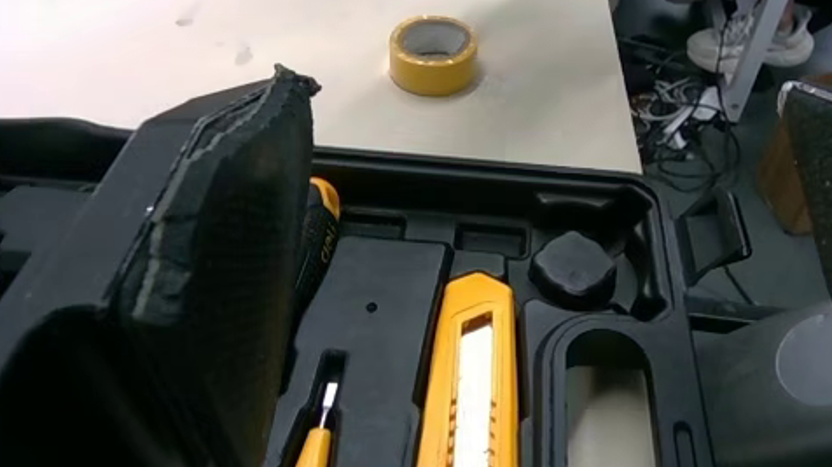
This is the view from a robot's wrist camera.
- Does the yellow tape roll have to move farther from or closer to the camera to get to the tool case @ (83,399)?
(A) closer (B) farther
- (A) closer
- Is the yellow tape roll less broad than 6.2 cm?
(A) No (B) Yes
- (B) Yes
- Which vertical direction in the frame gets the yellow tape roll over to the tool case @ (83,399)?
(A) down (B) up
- (A) down
